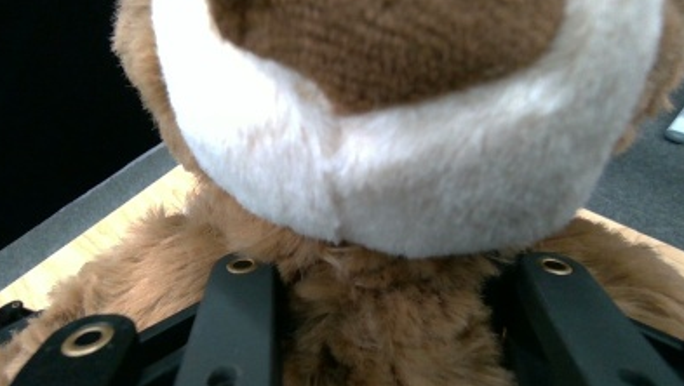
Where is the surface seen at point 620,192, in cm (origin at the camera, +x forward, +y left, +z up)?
(110.4, -82.6, 0.3)

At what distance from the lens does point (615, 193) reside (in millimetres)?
1105

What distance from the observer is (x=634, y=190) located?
1098 mm

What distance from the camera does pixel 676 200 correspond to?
105.0cm

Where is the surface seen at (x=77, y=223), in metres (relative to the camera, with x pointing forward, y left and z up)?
(1.479, 1.038, -0.120)

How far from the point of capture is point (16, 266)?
4.545 ft

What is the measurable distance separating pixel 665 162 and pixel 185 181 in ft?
4.493

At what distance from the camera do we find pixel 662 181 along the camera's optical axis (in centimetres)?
110.2

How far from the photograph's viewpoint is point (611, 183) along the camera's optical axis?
1132 mm

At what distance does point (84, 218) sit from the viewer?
149.1cm

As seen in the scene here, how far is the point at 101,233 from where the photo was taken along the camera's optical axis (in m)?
0.436
